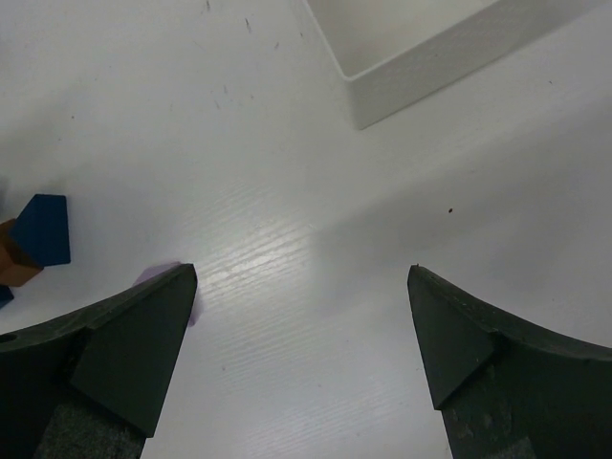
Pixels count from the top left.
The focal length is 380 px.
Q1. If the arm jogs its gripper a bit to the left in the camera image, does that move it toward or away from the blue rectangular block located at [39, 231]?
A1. Toward.

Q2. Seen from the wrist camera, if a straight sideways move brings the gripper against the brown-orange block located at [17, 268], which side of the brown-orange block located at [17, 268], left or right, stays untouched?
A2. Left.

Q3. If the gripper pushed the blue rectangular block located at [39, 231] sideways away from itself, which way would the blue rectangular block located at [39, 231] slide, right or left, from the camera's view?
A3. Left.

